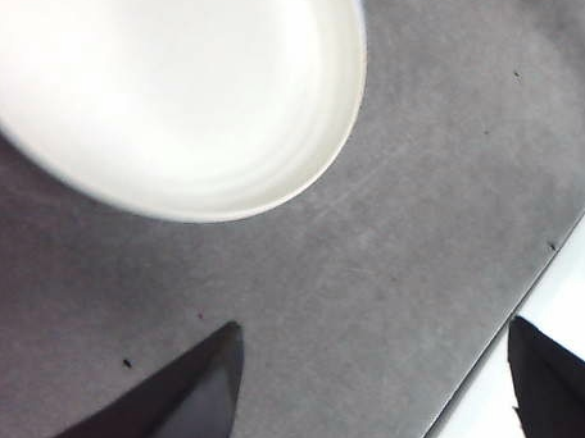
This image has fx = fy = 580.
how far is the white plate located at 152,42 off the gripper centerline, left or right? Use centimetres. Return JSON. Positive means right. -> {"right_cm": -11.4}
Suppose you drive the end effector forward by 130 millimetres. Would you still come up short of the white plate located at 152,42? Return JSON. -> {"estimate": true}
